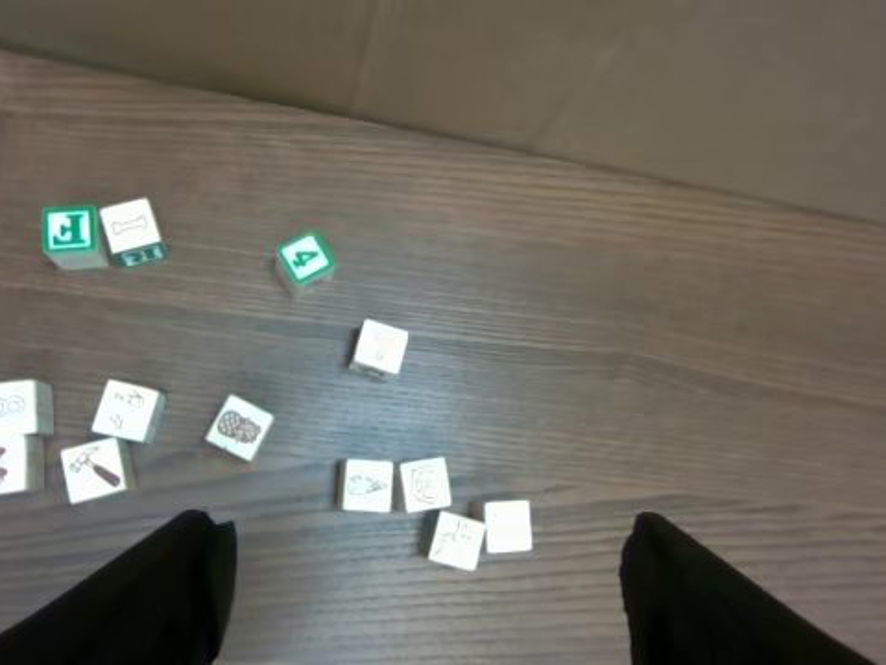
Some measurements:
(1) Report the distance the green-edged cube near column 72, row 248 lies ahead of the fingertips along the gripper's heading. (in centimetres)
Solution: Approximately 27.6 cm.
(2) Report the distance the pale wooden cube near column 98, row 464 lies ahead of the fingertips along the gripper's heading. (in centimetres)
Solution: Approximately 19.9 cm.
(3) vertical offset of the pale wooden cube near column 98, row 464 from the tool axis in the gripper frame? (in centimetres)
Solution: 14.3 cm down.
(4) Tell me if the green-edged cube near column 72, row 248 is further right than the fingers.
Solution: No.
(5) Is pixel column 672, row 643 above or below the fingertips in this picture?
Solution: Below.
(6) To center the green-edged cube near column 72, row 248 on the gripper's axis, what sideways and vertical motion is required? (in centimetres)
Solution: 20.4 cm to the left, then 4.0 cm down.
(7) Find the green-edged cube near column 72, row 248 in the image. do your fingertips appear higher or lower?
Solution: Lower.
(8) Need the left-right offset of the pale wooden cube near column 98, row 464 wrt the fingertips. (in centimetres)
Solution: 17.6 cm to the left.
